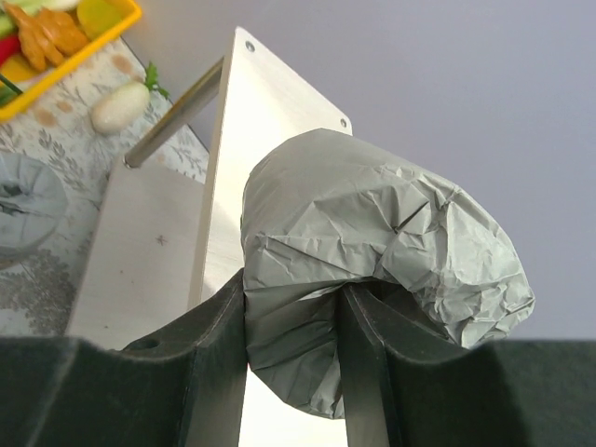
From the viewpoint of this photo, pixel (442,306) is 0.114 meters away.
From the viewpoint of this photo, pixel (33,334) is 0.452 meters away.
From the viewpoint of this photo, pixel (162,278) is 0.533 meters away.
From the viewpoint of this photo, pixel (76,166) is 0.560 meters away.
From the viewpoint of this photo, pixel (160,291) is 0.524 meters away.
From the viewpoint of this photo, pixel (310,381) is 0.132 meters away.
